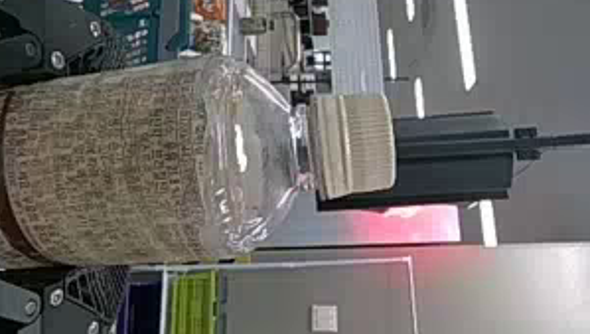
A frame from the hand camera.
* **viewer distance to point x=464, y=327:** 2.04m.
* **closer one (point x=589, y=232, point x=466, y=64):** Point x=589, y=232.
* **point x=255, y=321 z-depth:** 2.14m.
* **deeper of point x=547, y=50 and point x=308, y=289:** Point x=547, y=50.
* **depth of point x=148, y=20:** 0.60m.
